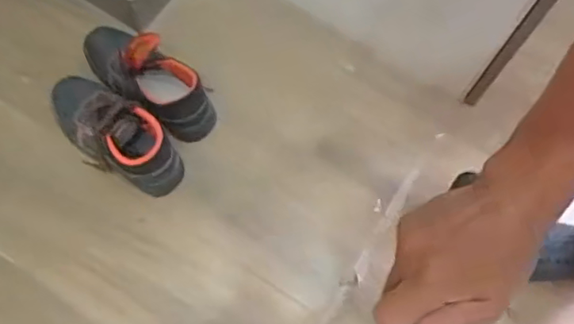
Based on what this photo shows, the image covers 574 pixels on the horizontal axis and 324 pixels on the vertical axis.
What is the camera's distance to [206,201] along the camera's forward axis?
102.0cm

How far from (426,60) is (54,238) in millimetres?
726

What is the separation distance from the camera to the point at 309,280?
966 millimetres

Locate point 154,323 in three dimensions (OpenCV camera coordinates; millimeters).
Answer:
(-211, 257, 922)

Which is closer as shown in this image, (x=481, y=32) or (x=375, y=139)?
(x=481, y=32)

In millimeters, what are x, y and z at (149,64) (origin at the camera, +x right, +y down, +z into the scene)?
(-236, -166, 992)

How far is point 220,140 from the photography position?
41.64 inches

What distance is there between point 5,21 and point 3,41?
44mm

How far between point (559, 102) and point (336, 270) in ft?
2.179

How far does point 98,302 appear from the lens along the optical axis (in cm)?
92.7

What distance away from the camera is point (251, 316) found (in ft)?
3.060

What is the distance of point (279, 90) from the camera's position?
1103 millimetres

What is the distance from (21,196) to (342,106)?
1.922 ft

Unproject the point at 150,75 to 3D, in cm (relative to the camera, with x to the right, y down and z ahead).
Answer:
(-24.3, -15.4, 103.0)

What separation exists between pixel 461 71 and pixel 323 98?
0.837 ft

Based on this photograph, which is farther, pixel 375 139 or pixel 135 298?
pixel 375 139

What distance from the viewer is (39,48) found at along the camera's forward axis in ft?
3.514

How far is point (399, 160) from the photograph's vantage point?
1.071m

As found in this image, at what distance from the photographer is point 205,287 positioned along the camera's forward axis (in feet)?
3.089

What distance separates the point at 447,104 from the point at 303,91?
274 millimetres

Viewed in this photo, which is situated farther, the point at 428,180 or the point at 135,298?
the point at 428,180
